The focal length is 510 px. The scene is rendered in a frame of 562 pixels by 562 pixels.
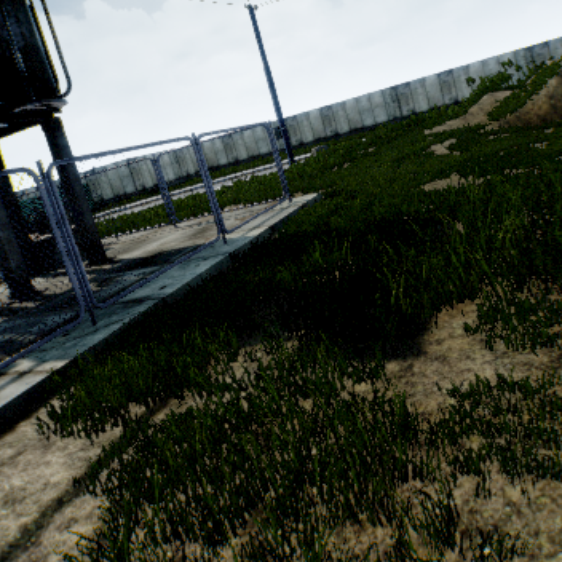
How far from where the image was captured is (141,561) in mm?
2670

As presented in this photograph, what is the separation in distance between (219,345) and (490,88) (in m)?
15.5

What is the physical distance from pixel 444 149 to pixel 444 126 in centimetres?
361

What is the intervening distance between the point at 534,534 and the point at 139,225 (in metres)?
17.3

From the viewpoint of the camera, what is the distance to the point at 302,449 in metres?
3.31

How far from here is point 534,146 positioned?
1109 centimetres

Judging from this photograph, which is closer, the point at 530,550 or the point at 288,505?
the point at 530,550

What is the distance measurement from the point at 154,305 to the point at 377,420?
4.56 metres

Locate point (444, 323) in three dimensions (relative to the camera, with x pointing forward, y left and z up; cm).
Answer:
(442, -139, -33)

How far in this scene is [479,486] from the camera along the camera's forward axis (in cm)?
251

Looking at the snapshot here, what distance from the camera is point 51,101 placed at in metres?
10.9

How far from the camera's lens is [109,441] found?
410cm

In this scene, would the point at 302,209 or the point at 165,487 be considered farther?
the point at 302,209

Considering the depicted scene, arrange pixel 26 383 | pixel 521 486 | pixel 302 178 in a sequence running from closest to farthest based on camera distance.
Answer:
pixel 521 486, pixel 26 383, pixel 302 178

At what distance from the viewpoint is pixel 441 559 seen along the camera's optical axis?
2312mm

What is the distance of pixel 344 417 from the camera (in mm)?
3204

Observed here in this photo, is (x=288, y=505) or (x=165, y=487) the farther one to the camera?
(x=165, y=487)

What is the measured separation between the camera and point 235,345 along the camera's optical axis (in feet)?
16.1

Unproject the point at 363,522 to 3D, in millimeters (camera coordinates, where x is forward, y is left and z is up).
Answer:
(2621, -396, -1142)

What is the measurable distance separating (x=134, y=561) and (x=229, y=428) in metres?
0.93

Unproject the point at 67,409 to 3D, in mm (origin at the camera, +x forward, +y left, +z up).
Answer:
(4475, 1800, -1055)

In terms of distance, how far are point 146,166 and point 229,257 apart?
3835cm

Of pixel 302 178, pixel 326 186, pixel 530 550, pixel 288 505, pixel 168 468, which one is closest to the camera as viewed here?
pixel 530 550
